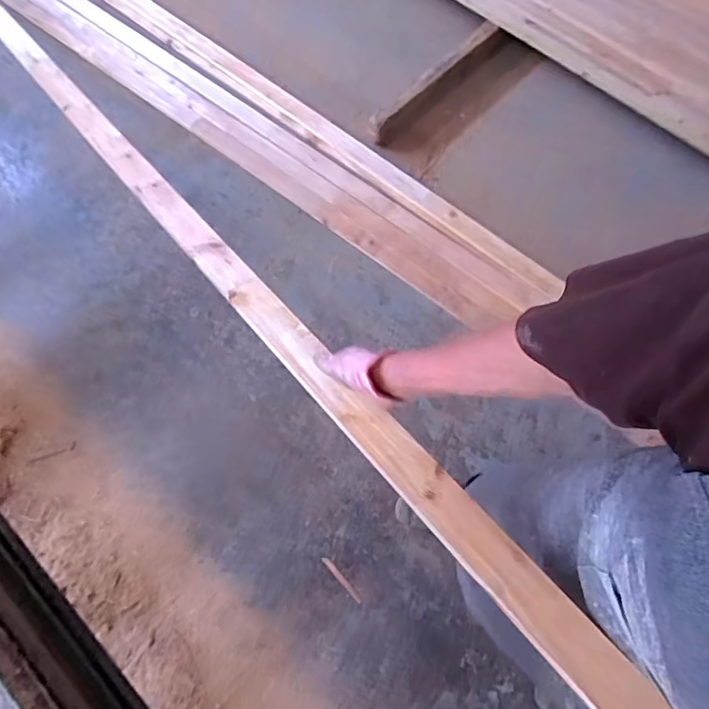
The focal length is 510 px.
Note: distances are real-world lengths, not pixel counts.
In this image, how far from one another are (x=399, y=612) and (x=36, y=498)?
0.972m

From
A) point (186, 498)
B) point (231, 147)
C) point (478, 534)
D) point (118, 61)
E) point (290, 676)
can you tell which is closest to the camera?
point (478, 534)

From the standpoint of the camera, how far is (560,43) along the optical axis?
1657 millimetres

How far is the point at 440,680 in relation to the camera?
1.208 m

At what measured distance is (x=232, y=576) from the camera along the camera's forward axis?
126.6 centimetres

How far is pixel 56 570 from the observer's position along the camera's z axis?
49.35 inches

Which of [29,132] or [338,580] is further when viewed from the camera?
[29,132]

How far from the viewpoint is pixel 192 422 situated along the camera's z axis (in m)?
1.361

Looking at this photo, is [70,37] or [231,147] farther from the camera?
[70,37]

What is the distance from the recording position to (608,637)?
533mm

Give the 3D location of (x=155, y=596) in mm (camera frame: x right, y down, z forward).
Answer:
(-482, 587, 1244)

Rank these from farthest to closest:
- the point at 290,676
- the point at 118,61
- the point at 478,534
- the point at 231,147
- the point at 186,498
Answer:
the point at 118,61 → the point at 231,147 → the point at 186,498 → the point at 290,676 → the point at 478,534

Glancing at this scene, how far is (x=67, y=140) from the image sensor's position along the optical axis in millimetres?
1753

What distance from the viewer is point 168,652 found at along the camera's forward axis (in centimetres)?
120.7

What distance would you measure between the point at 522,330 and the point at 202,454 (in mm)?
1105

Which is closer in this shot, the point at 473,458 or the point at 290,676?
the point at 290,676

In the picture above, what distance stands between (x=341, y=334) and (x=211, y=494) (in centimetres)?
57.1

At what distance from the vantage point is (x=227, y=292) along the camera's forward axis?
838 mm

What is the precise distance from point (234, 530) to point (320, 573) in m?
0.244

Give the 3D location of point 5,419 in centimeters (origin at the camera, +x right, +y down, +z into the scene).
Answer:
(-96.6, 17.9, 142.0)

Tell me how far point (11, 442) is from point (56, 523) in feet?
0.875

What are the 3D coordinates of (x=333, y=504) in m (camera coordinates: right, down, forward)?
(-0.052, 0.382, 1.307)

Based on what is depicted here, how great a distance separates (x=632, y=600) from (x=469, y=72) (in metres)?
1.727
